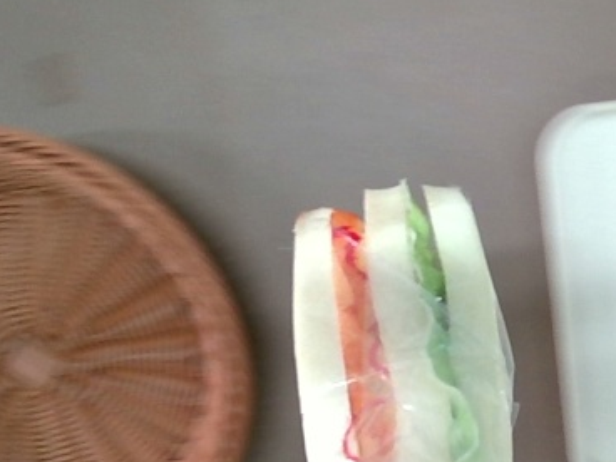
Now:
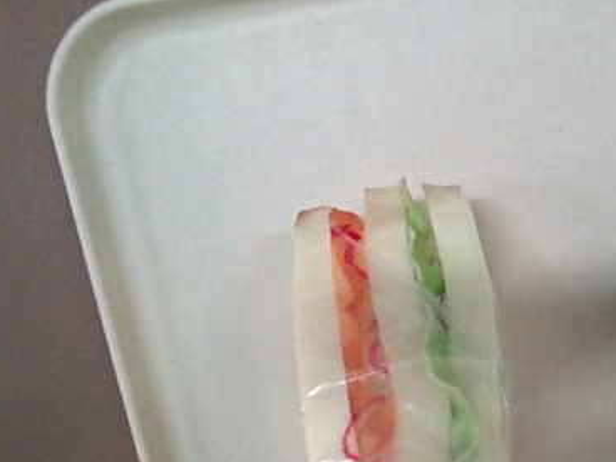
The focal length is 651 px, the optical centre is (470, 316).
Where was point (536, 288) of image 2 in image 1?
out of view
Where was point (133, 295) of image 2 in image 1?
[554, 245]
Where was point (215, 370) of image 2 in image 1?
[589, 285]
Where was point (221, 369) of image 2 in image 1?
[593, 284]
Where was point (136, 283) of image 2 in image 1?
[556, 239]
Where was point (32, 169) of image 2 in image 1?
[506, 178]
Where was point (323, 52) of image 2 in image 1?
out of view
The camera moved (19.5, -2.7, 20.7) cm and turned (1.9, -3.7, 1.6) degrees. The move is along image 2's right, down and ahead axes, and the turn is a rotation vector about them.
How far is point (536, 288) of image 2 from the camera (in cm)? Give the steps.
Match in image 1: out of view, so can't triangulate
Depth: about 21.3 cm
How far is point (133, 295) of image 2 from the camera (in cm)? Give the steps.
Match in image 1: (554, 245)
Lens distortion: small
With the camera's turn undone = (554, 245) rotated by (-1.9, 3.7, -1.6) degrees = (595, 263)
Shift in x = 595 - 133 = 462 px
Pixels from centre = 595 - 470 = 125 px
Depth = (focal length * move right - pixels from centre * move ahead) / shift = (651 * 19.5 - 125 * 20.7) / 462 = (12694.5 - 2587.5) / 462 = 10107 / 462 = 21.9 cm
